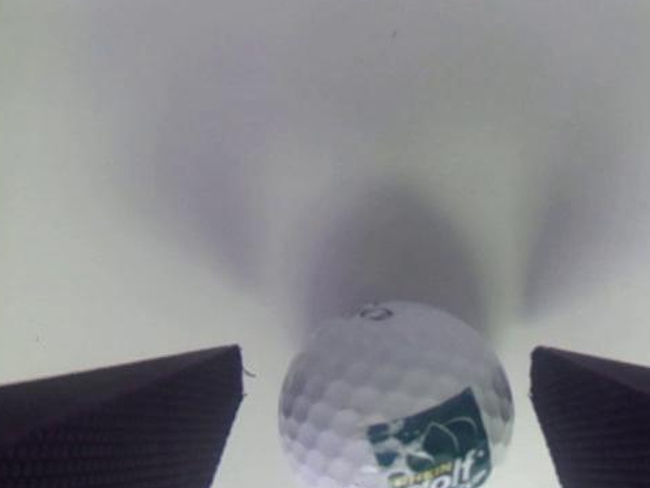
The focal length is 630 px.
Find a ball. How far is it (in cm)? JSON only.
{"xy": [394, 417], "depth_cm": 9.1}
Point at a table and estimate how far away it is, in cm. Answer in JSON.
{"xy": [500, 12], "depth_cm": 13.3}
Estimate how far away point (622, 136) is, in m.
0.13
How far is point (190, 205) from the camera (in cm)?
13.8
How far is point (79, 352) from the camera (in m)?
0.14
